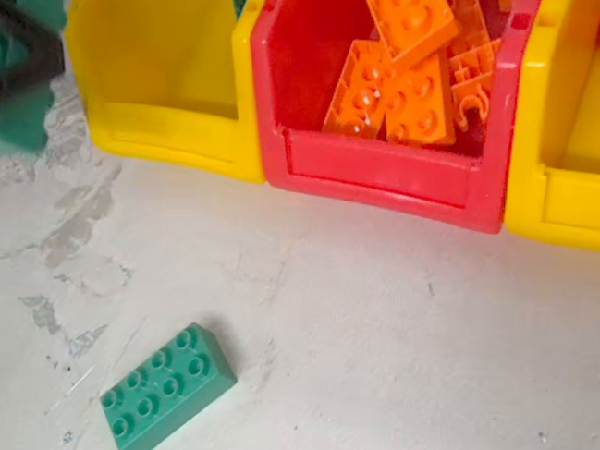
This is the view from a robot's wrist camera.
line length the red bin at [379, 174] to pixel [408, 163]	1.5 cm.
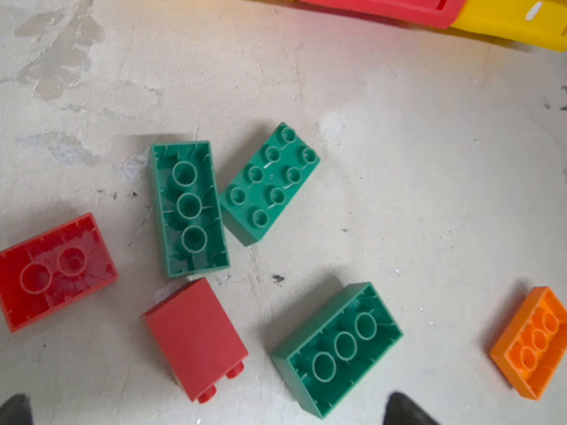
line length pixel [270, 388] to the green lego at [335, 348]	4.0 cm.
